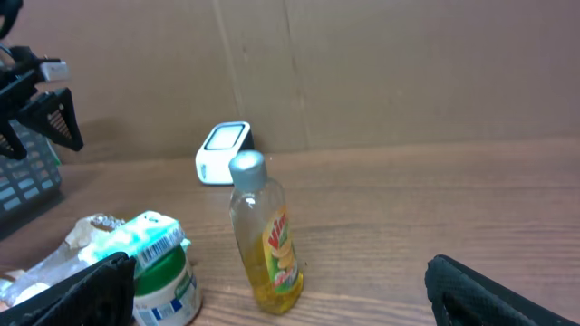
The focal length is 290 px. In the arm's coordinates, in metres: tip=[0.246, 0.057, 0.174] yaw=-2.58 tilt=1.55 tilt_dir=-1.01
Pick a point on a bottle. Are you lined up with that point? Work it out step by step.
Bottle: at (258, 215)
Where the gripper would land if lowered vertically: below the picture
Offset right in the picture ≈ -0.039 m
Offset up in the picture ≈ 0.138 m
Picture right, in the arm's axes = (cos(yaw), sin(yaw)) = (cos(-2.58), sin(-2.58)) = (-0.846, -0.533)
Picture up, in the arm's axes = (-sin(yaw), cos(yaw)) = (0.533, -0.846)
Move = offset right * picture right + offset up * picture up = -0.039 * (-0.846, -0.533) + 0.138 * (0.533, -0.846) = (0.107, -0.096) m
Target = tip + move = (0.246, 0.057) + (0.107, -0.096) = (0.353, -0.039) m
Length of the move = sqrt(0.107^2 + (-0.096)^2) = 0.144 m
Lined up (within 0.02 m)? 0.144 >= 0.02, so no
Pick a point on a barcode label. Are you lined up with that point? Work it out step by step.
Barcode label: at (151, 254)
Where the gripper would land if lowered vertically: below the picture
Offset right in the picture ≈ -0.141 m
Offset up in the picture ≈ 0.130 m
Picture right, in the arm's axes = (cos(yaw), sin(yaw)) = (cos(-2.58), sin(-2.58)) = (-0.846, -0.533)
Picture up, in the arm's axes = (-sin(yaw), cos(yaw)) = (0.533, -0.846)
Move = offset right * picture right + offset up * picture up = -0.141 * (-0.846, -0.533) + 0.130 * (0.533, -0.846) = (0.189, -0.035) m
Target = tip + move = (0.246, 0.057) + (0.189, -0.035) = (0.435, 0.022) m
Length of the move = sqrt(0.189^2 + (-0.035)^2) = 0.192 m
Lined up (within 0.02 m)? 0.192 >= 0.02, so no
